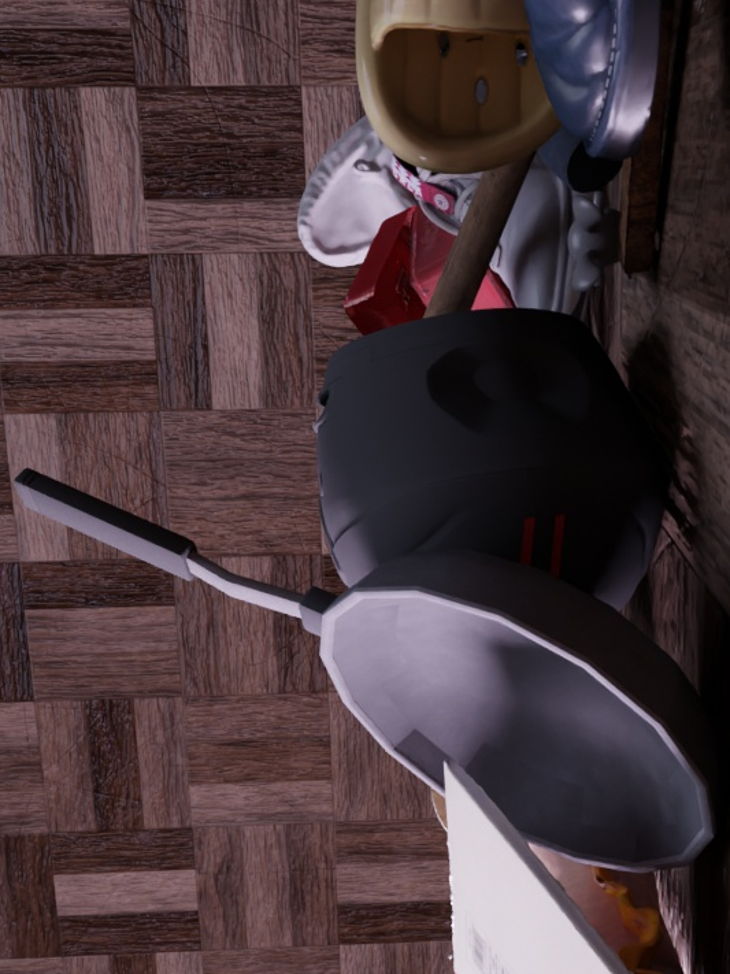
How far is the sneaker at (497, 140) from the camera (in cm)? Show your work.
Edge pixels: (394, 34), (472, 306)
Physical span across the view ≈ 18.3 cm
Apparent span = √((472 − 394)² + (306 − 34)²) = 283 px
Focal length ≈ 1260 px
Depth = focal length × physical span ÷ apparent span = 1260 × 18.3 ÷ 283 = 81.5 cm
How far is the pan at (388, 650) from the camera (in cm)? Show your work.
Edge pixels: (13, 480), (714, 829)
Physical span across the view ≈ 34.0 cm
Apparent span = √((714 − 13)² + (829 − 480)²) = 783 px
Depth = focal length × physical span ÷ apparent span = 1260 × 34.0 ÷ 783 = 54.7 cm
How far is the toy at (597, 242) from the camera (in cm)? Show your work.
Edge pixels: (593, 193), (593, 288)
Physical span across the view ≈ 4.9 cm
Apparent span = 288 − 193 = 95 px
Depth = focal length × physical span ÷ apparent span = 1260 × 4.9 ÷ 95 = 65.0 cm
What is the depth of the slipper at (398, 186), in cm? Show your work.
Edge pixels: (309, 174), (542, 242)
Physical span across the view ≈ 18.8 cm
Apparent span = √((542 − 309)² + (242 − 174)²) = 243 px
Depth = focal length × physical span ÷ apparent span = 1260 × 18.8 ÷ 243 = 97.5 cm
